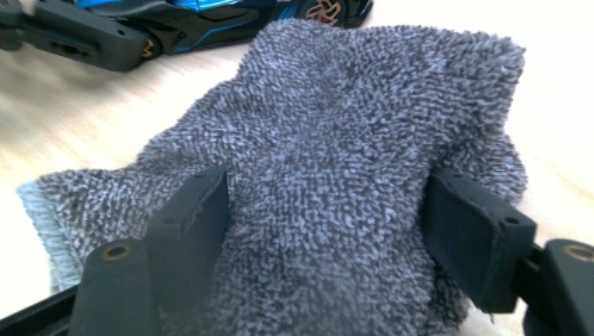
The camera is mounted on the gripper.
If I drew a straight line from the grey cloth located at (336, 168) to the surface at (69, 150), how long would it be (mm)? Approximately 120 millimetres.
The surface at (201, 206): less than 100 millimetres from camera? Yep
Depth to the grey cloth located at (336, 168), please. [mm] Looks like 82 millimetres.
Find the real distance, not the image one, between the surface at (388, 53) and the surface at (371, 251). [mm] Close to 60 millimetres.
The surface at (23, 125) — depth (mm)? 138 millimetres.
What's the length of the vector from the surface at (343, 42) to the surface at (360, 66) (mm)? It comes to 11 millimetres.
